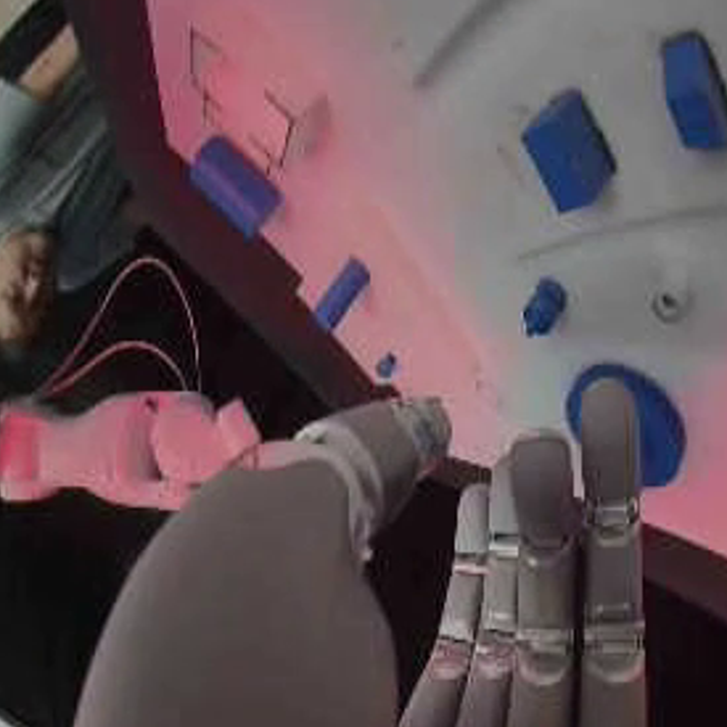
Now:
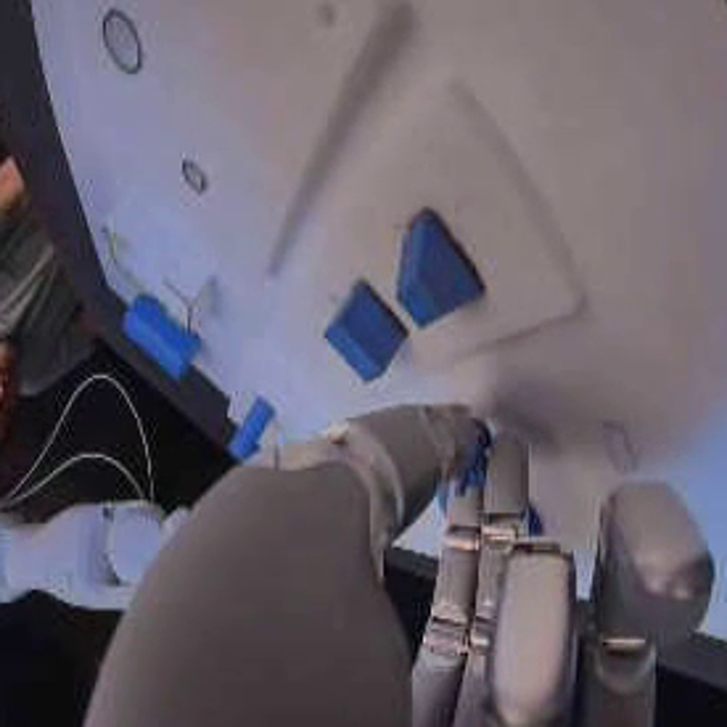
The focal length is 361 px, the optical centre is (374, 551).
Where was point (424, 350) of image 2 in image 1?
[629, 196]
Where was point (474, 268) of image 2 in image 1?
out of view
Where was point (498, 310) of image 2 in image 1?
out of view
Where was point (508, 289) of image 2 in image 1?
out of view
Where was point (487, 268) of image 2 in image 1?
out of view
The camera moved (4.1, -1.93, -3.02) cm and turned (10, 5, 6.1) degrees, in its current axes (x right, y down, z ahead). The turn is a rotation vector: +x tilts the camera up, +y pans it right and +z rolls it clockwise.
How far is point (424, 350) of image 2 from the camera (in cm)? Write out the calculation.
Match in image 1: (629, 196)
Lens distortion: too large to triangulate
Estimated depth ≈ 11.8 cm
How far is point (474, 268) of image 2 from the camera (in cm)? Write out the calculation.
Match in image 1: out of view, so can't triangulate
Estimated depth ≈ 8.1 cm
